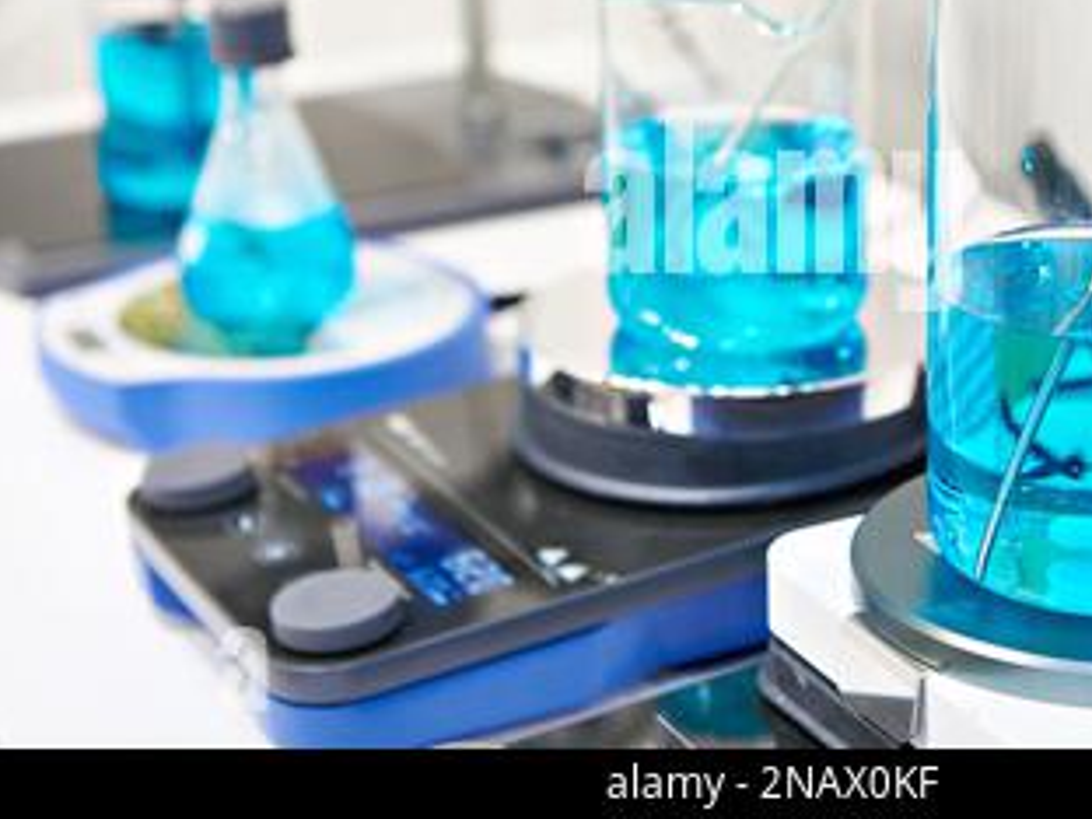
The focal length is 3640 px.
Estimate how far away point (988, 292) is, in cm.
87.2
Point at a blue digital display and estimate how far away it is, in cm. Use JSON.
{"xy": [400, 530], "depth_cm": 99.6}
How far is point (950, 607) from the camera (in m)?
0.860
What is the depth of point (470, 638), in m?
0.937
